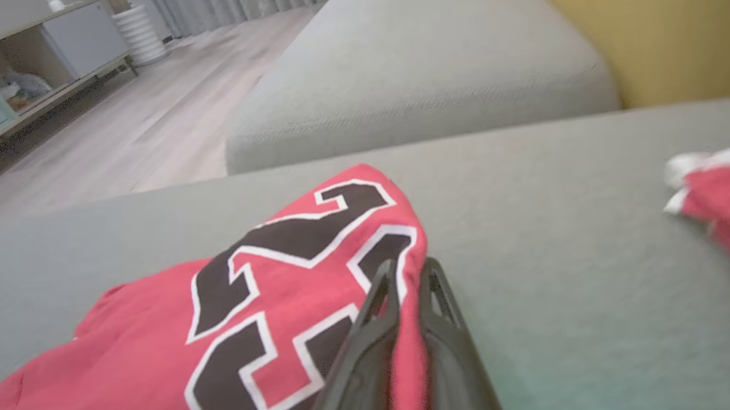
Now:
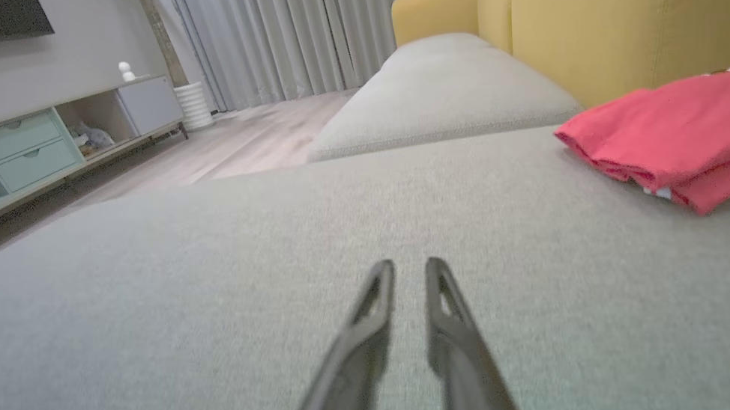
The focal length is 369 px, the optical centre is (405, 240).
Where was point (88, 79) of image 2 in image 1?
[8, 13]
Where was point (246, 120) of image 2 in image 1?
[203, 49]
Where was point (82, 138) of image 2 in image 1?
[13, 87]
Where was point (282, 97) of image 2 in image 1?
[242, 17]
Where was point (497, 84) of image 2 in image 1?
[485, 24]
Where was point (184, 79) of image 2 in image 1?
[125, 2]
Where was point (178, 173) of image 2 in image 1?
[123, 125]
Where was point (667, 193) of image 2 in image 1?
out of view
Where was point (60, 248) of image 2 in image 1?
out of view
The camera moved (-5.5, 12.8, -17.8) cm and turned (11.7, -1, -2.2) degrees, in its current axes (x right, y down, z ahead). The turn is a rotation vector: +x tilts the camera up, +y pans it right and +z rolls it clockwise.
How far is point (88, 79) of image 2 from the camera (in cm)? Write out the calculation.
In image 1: (8, 13)
Lens distortion: too large to triangulate
Depth by eye ≈ 243.9 cm
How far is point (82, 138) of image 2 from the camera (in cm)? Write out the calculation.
In image 1: (13, 87)
Lens distortion: too large to triangulate
Depth by eye ≈ 220.2 cm
